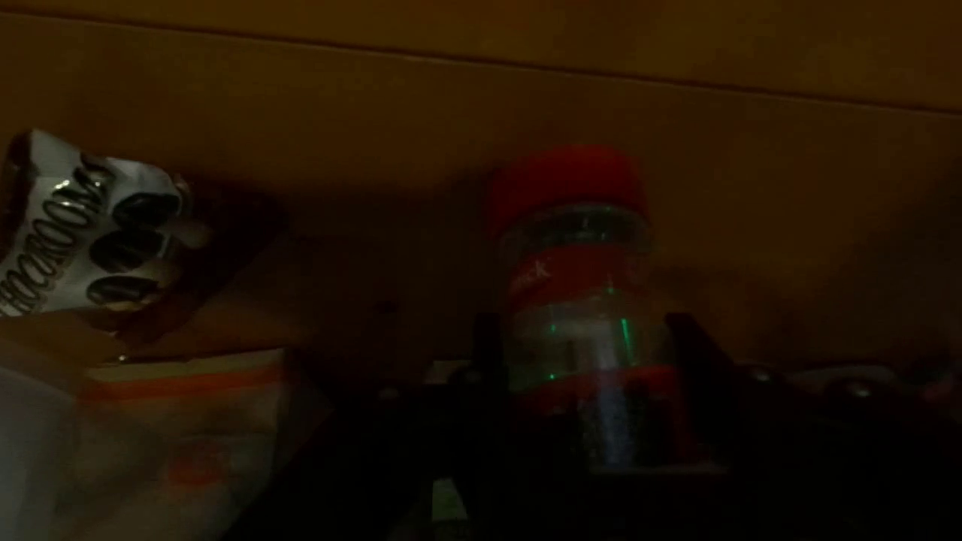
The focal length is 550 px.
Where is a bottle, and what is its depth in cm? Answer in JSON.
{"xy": [592, 376], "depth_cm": 13.2}
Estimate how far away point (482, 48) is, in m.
0.16
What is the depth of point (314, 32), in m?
0.15
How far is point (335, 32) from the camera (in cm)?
15.2
